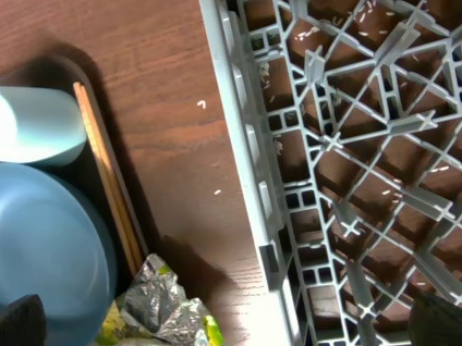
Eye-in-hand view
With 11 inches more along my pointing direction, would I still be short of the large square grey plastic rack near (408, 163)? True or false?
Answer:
False
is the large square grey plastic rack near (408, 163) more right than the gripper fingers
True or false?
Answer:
True
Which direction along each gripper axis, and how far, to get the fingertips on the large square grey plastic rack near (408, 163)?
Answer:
5.6 inches right / 1.0 inches down / 7.8 inches forward
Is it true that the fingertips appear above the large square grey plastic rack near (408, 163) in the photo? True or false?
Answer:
False
